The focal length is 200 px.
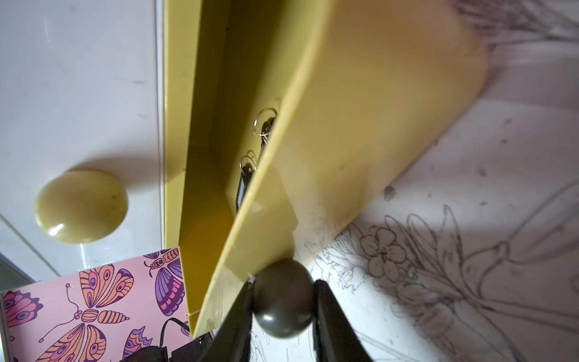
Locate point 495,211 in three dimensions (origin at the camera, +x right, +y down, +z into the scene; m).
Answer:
(0.063, 0.010, 0.061)

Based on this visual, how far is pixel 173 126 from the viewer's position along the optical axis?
9.0 cm

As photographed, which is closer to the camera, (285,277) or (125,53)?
(125,53)

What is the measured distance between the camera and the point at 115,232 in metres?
0.127

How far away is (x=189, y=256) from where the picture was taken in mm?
175

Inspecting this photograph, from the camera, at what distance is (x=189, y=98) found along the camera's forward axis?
8.4cm

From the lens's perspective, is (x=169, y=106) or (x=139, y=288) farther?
(x=139, y=288)

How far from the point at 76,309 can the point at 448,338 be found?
811mm

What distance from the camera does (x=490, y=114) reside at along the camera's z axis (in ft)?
0.197

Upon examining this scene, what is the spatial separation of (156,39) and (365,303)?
134mm

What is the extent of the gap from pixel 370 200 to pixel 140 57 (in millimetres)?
101

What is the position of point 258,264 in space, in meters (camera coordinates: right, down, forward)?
(-0.011, 0.035, 0.089)

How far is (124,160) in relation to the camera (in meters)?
0.092

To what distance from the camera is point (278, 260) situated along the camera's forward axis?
0.313 feet

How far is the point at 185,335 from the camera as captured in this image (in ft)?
2.237

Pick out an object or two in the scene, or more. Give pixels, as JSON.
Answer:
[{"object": "yellow plastic drawer", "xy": [360, 109]}, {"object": "small metal keys", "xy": [265, 129]}]

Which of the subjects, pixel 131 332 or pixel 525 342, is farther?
pixel 131 332

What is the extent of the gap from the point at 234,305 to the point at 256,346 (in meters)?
0.194
